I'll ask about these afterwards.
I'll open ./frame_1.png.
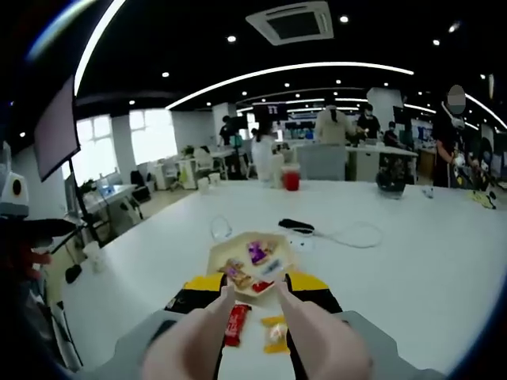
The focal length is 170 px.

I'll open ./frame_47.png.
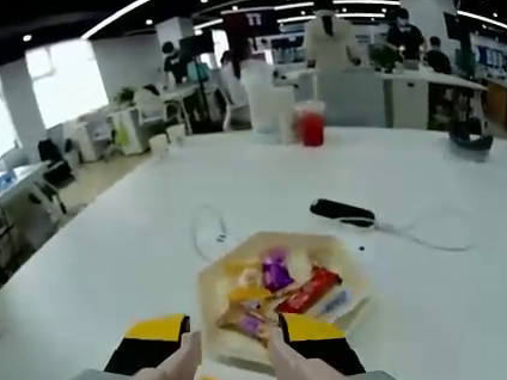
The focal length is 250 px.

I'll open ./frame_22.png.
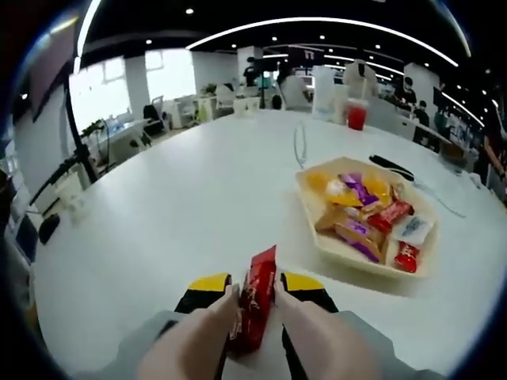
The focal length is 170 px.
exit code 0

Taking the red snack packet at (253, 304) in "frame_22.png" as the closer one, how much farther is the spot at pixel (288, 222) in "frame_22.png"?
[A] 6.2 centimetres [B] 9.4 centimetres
B
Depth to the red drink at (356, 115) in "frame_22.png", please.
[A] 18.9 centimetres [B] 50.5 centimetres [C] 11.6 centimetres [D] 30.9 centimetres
B
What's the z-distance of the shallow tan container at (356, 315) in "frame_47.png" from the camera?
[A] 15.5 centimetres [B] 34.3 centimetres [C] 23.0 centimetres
C
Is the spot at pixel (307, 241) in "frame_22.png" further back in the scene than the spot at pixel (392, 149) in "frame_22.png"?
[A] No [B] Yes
A
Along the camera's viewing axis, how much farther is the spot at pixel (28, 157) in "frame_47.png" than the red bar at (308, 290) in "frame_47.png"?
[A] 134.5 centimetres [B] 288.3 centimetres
B
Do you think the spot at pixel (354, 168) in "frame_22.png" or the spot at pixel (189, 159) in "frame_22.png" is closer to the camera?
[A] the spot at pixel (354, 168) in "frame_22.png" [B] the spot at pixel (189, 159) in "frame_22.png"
A
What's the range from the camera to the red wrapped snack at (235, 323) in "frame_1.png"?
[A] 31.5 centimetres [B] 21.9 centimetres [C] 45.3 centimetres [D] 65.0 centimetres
B
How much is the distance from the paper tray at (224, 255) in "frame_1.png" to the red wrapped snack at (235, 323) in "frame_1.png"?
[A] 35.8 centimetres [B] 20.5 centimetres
B
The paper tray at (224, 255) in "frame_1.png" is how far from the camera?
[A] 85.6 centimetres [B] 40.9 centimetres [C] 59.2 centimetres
B
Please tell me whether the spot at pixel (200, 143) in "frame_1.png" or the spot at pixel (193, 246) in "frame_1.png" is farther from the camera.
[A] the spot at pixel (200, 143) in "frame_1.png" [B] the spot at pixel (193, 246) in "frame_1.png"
A
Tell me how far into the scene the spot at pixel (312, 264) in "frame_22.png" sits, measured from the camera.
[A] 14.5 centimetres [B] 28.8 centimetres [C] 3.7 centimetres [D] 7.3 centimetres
A
